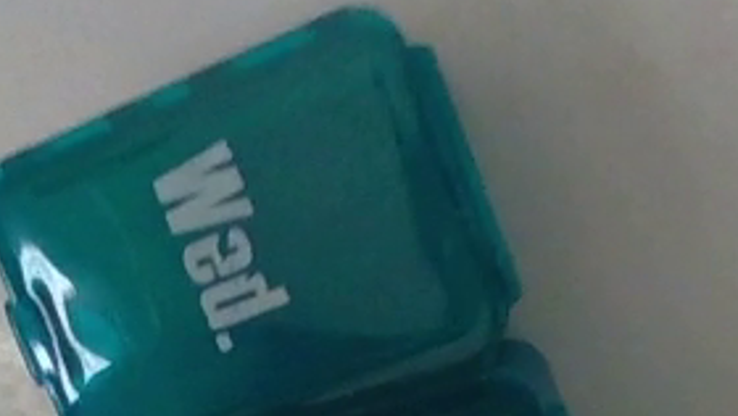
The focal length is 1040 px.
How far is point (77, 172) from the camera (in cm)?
8.5
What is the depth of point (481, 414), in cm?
8.3
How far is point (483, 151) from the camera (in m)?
0.10
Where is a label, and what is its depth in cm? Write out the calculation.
Position in the image: (201, 196)
Edge pixels: (188, 160), (251, 319)
Size in pixels = √((251 - 188)² + (319 - 160)²) = 171 px
True size ≈ 1.4 cm
Depth = focal length · true size / size in pixels = 1040 · 1.4 / 171 = 8.5 cm
